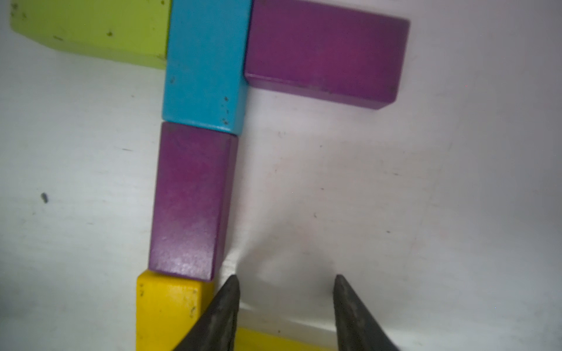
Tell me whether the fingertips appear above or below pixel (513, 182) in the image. The fingertips appear below pixel (513, 182) in the image.
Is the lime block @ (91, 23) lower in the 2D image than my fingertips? No.
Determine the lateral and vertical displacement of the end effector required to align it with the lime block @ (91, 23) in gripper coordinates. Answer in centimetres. Go 7.3 cm left and 10.2 cm up.
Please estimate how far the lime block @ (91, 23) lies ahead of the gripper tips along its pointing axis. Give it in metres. It's 0.027 m.
